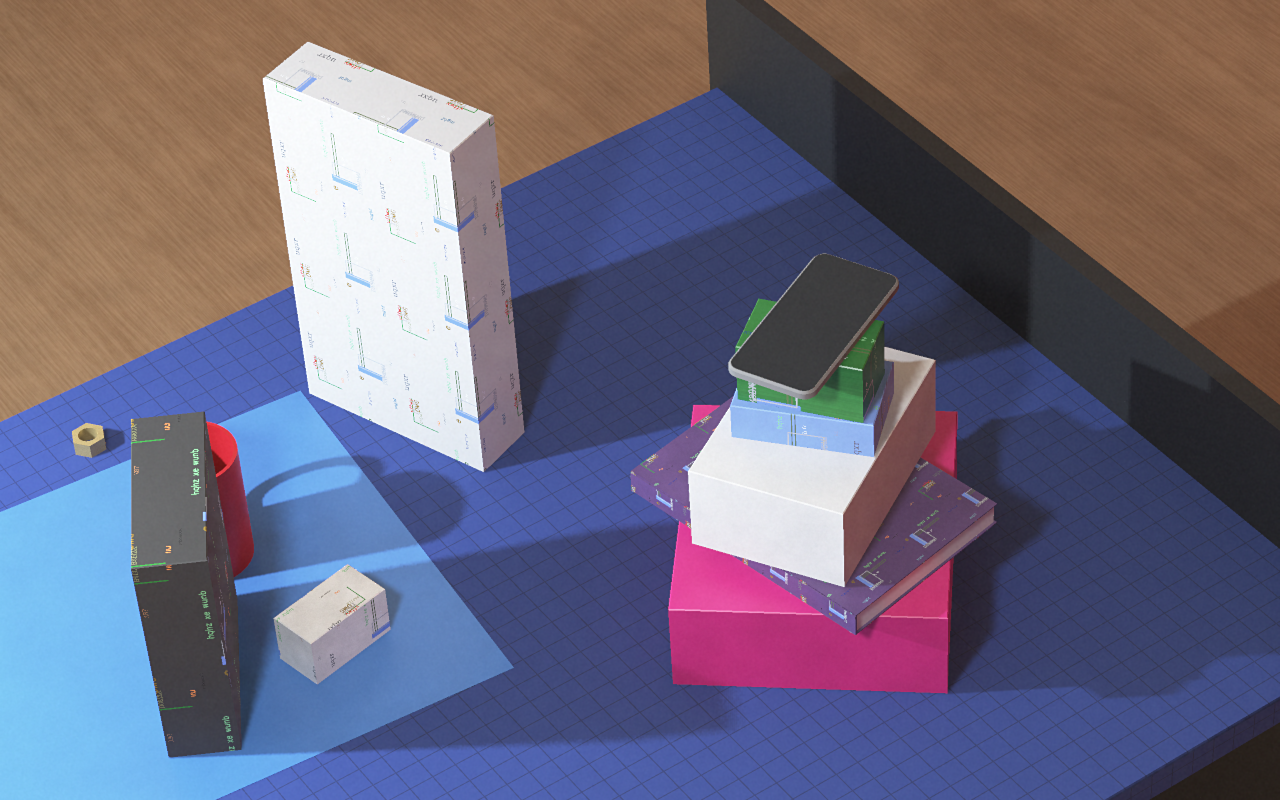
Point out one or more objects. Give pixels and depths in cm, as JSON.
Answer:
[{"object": "box", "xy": [397, 253], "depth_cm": 294.6}, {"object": "phone", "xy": [813, 326], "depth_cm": 275.2}]

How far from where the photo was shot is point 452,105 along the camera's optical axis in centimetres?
287.5

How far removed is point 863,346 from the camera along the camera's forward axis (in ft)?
9.005

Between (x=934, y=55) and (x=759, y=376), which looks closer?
(x=759, y=376)

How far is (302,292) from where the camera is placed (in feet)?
10.026

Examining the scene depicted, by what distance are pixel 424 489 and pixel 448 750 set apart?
292 millimetres

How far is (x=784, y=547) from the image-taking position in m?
2.789

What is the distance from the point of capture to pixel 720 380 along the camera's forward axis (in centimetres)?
312.5

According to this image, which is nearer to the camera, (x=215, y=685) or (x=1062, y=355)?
(x=215, y=685)

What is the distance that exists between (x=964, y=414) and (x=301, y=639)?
59.9cm

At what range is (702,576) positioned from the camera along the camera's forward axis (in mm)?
2835

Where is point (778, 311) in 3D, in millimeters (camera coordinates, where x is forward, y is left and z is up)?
(2766, -103, 66)

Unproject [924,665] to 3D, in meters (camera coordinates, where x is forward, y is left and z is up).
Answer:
(2.826, -0.217, -0.202)

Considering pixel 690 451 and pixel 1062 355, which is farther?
pixel 1062 355

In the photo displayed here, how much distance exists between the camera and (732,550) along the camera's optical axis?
2817 millimetres

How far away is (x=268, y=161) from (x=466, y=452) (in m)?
1.399

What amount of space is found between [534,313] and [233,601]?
0.435 meters

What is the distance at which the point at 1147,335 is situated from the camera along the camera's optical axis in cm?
297.4
